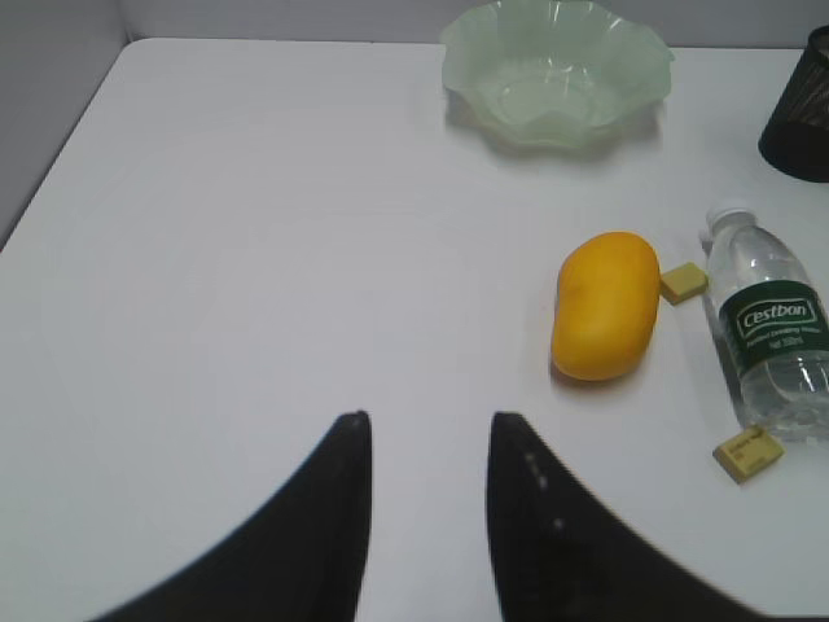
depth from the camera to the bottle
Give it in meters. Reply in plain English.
0.384 m or so.

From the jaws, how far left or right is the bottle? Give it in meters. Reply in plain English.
From here, 0.207 m to the right.

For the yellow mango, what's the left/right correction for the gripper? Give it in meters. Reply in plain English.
Maybe 0.117 m to the right.

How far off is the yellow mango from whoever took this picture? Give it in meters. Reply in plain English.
Approximately 0.398 m.

